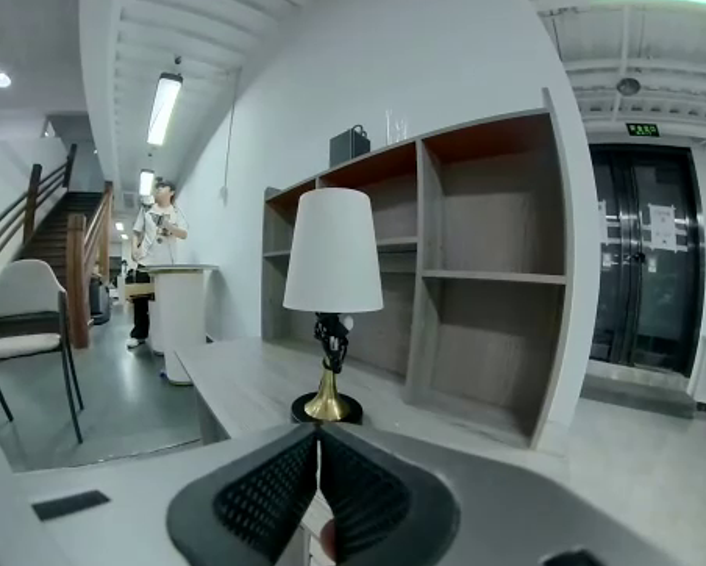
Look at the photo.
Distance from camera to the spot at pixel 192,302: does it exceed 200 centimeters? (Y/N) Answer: N.
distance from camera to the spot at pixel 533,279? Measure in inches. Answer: 12.7 inches from the camera.
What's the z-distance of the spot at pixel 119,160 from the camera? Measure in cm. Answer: Somewhere near 242.1 centimeters.
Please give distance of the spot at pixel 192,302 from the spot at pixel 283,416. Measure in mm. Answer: 1247 millimeters
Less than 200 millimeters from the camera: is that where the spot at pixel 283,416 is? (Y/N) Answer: N.
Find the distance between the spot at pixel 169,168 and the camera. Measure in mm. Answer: Looks like 2982 millimeters.
